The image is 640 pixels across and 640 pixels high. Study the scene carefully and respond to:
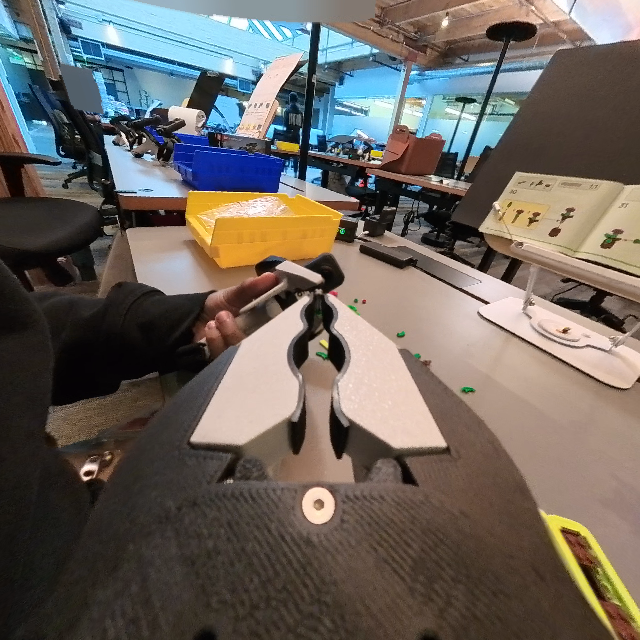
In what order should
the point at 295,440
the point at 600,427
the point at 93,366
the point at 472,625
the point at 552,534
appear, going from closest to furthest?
the point at 472,625 < the point at 295,440 < the point at 552,534 < the point at 93,366 < the point at 600,427

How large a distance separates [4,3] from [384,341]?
7568 millimetres

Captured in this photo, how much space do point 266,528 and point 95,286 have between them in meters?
1.983

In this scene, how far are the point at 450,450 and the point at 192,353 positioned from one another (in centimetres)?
24.2

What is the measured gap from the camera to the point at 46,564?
14.5 centimetres

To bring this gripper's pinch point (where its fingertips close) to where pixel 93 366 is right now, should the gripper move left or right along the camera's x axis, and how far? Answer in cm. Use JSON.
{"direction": "left", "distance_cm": 21.3}

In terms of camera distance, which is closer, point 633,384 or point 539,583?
point 539,583

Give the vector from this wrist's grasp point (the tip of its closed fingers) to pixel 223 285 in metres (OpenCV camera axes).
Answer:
(-0.170, -0.047, 0.319)

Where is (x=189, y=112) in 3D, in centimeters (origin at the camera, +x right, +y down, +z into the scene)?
(-95.3, -151.3, 195.5)

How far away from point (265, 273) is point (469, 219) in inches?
16.64

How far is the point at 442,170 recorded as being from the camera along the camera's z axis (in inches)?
142.70

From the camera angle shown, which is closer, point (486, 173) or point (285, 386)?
point (285, 386)

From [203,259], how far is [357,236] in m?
0.470

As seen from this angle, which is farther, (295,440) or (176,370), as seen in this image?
(176,370)

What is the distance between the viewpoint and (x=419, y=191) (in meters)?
2.106

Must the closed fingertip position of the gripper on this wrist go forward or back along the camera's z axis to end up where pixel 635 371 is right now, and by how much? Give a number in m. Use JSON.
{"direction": "forward", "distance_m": 0.257}

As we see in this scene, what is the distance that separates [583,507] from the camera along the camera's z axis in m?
0.233

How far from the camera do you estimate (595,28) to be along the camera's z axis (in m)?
3.319

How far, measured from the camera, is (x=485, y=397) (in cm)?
32.9

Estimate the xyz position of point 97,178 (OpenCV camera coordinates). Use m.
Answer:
(-1.907, -1.211, 2.297)

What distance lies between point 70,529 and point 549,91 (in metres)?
0.756

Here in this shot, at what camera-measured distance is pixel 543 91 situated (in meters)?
0.428

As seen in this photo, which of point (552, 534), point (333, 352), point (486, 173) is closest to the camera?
point (333, 352)

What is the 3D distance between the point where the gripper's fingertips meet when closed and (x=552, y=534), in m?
0.212

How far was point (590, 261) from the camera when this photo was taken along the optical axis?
36.5 centimetres

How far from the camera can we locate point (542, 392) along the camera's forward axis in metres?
0.349

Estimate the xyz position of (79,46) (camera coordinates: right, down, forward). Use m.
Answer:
(-4.079, -4.626, 4.547)
